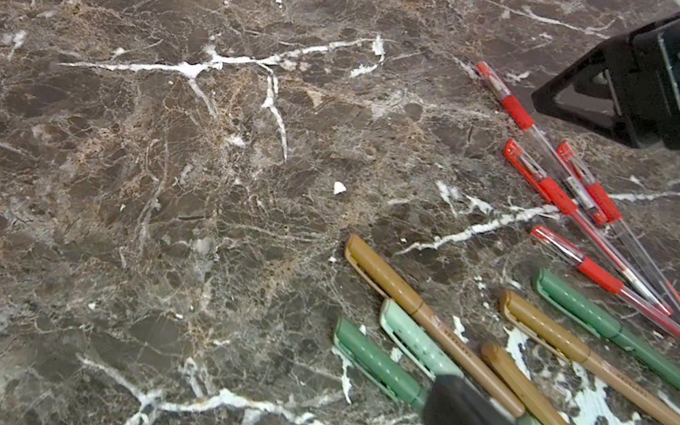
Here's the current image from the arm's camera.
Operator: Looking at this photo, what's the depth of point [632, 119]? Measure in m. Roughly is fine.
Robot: roughly 0.34 m
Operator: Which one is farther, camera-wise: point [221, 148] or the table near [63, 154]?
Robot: point [221, 148]
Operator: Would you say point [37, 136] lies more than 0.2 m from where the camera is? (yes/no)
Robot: yes
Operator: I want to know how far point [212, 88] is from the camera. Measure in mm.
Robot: roughly 341 mm
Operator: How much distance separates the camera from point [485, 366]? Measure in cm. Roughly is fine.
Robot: roughly 34 cm
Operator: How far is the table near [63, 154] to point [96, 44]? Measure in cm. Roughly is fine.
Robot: roughly 9 cm
